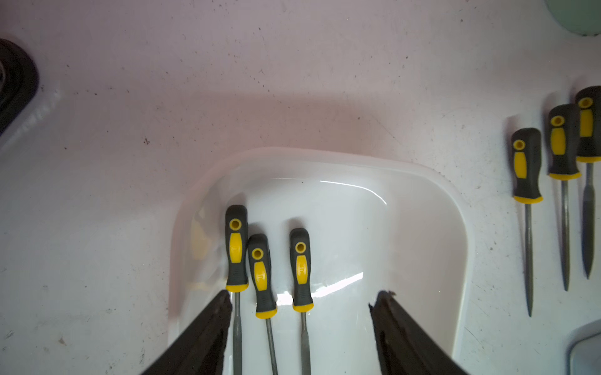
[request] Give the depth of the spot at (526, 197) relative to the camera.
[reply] 7.3 inches
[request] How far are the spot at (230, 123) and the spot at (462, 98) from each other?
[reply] 7.7 inches
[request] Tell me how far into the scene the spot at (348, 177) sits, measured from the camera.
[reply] 6.8 inches
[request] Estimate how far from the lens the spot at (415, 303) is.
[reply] 6.4 inches
